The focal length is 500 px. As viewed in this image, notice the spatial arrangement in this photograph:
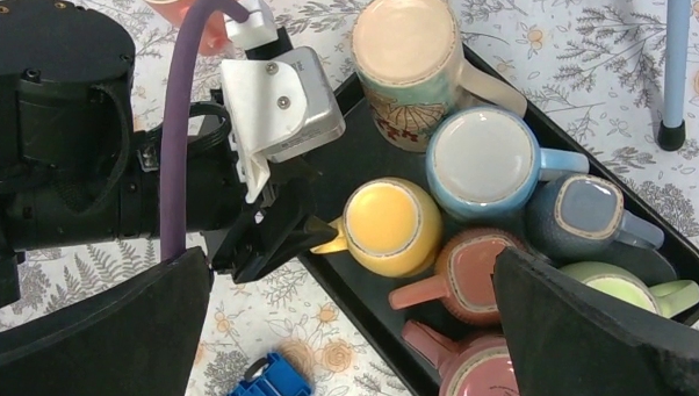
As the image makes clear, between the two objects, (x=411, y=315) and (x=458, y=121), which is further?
(x=411, y=315)

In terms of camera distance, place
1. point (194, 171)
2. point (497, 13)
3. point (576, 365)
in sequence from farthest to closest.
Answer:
1. point (497, 13)
2. point (194, 171)
3. point (576, 365)

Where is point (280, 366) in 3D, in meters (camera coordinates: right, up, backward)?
(-0.061, -0.149, -0.446)

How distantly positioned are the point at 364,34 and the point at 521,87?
0.599 feet

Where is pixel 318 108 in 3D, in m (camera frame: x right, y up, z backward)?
(-0.014, 0.040, -0.223)

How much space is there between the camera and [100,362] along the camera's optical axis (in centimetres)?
8.7

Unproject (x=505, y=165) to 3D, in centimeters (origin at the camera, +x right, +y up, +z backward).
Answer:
(11.2, 2.3, -35.9)

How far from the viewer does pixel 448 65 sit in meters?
0.34

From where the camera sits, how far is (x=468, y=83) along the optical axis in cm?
36.7

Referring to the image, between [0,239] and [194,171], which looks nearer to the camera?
[0,239]

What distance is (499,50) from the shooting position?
0.47 metres

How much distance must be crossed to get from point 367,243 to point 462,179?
8.3 cm

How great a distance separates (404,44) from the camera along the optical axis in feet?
1.12

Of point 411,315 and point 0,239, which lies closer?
point 0,239

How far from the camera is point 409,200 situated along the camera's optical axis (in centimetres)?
35.8

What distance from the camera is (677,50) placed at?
0.35m

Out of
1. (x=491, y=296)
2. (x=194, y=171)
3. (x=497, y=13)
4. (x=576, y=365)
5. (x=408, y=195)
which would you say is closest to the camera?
(x=576, y=365)

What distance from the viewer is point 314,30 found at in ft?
1.69

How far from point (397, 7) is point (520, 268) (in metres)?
0.27

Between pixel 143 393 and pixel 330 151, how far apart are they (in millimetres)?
394

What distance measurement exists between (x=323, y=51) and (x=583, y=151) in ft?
0.86

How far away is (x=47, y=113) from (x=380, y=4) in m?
0.23

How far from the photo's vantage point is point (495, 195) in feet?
1.17
